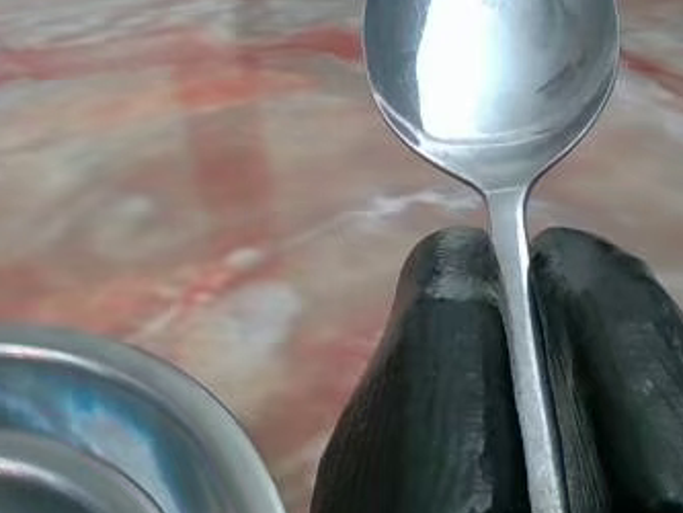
depth reading for the point at (9,187):
14 in
the point at (450,132) depth (from camera):
5 in
the point at (423,54) depth value:
5 in
depth of the point at (632,358):
3 in
the point at (517,115) depth estimate:
5 in
